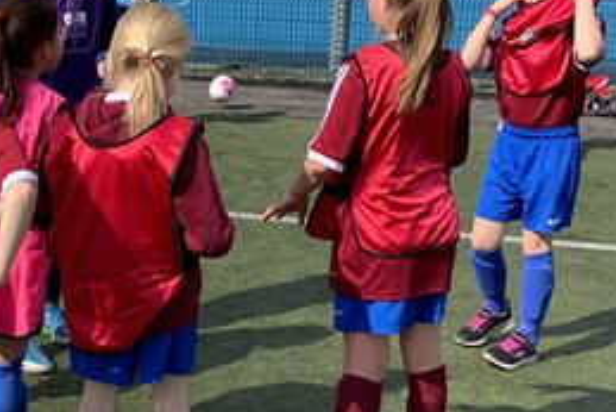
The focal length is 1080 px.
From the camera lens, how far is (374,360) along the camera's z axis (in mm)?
3362

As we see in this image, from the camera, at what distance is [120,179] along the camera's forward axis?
2754 mm

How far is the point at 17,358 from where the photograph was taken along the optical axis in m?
3.21

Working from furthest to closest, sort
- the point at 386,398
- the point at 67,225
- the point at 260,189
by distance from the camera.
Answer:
the point at 260,189
the point at 386,398
the point at 67,225

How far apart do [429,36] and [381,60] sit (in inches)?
5.9

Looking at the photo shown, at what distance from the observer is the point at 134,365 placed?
9.55ft

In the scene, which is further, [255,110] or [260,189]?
[255,110]

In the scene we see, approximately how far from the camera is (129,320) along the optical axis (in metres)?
2.82

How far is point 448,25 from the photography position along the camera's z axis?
3148 mm

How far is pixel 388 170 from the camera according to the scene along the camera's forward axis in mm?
3237

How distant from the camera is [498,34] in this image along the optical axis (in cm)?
464

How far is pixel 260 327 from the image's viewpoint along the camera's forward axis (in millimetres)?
4995

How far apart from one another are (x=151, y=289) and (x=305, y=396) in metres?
1.62

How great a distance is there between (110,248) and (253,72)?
9.91 metres

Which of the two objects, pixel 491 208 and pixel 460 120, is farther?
pixel 491 208

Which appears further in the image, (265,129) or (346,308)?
(265,129)

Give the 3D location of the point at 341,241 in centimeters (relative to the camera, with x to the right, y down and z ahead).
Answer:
(10, 11, 333)

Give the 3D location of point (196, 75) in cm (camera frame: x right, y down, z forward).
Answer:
(-128, -151, 1235)

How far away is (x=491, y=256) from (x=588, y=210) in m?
2.78

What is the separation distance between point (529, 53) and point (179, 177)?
7.54ft

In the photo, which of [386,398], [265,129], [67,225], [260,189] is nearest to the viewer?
[67,225]

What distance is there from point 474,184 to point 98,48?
163 inches

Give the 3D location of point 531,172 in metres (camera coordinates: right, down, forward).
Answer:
(0.93, -0.14, 4.70)
